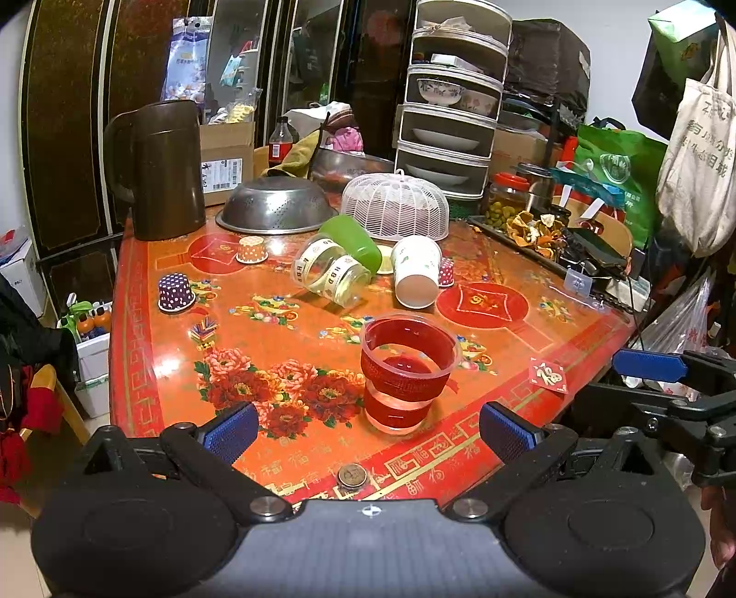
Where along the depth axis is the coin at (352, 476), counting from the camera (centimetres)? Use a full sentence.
The distance from the camera to the coin at (352, 476) is 22.3 centimetres.
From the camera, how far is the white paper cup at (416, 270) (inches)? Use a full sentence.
The range from the camera to the white paper cup at (416, 270) is 15.3 inches.
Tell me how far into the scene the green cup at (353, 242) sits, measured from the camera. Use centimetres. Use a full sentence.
The distance from the camera to the green cup at (353, 242) is 42.8 centimetres.
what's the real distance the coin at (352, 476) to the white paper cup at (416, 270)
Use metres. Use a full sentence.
The Euclidean distance from the coin at (352, 476) to the white paper cup at (416, 270) measures 0.245 metres.
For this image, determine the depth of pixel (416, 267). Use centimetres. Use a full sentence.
The camera sees pixel (416, 267) at a depth of 39.1 centimetres.
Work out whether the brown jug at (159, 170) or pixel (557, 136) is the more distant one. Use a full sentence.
As for the brown jug at (159, 170) and pixel (557, 136), the farther away is pixel (557, 136).
